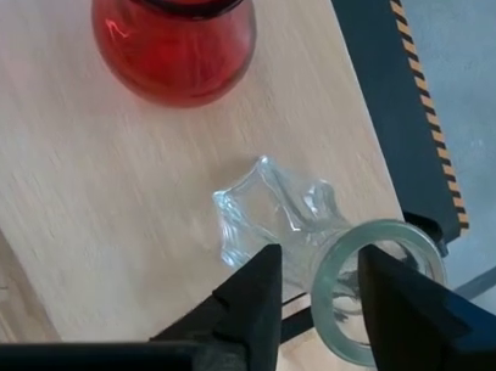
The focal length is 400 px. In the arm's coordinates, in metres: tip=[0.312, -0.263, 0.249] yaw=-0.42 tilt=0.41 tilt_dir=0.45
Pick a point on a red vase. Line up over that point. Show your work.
Red vase: at (173, 17)
Where the gripper would land: (254, 216)
Offset right in the image ~ -0.040 m
Offset up in the image ~ 0.064 m
Image right, in the arm's axes = (cos(yaw), sin(yaw)) = (cos(-0.42), sin(-0.42)) = (0.913, -0.408)
Image up, in the arm's axes = (-sin(yaw), cos(yaw)) = (0.408, 0.913)
Move = offset right * image right + offset up * image up = -0.040 * (0.913, -0.408) + 0.064 * (0.408, 0.913) = (-0.010, 0.075) m
New position = tip + move = (0.312, -0.263) + (-0.010, 0.075) = (0.302, -0.188) m
Distance to move = sqrt((-0.010)**2 + 0.075**2) = 0.076 m
Lined up before moving (within 0.02 m)? 0.076 >= 0.02, so no
